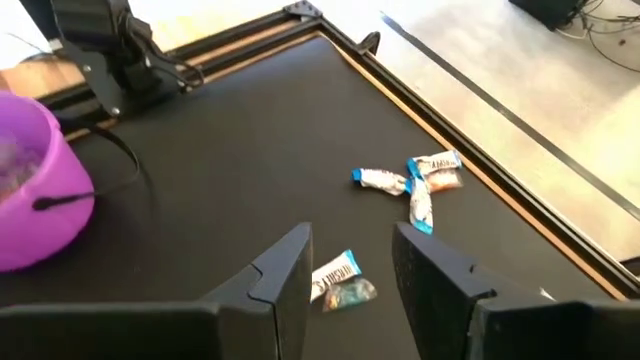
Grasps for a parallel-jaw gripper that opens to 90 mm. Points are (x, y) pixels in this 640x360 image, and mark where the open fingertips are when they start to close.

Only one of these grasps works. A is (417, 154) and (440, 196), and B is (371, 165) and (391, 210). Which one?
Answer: A

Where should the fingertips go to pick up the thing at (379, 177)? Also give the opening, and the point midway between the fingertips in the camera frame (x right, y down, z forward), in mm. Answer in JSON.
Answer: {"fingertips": [[416, 156], [435, 199]], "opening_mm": 81, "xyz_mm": [158, -5, 514]}

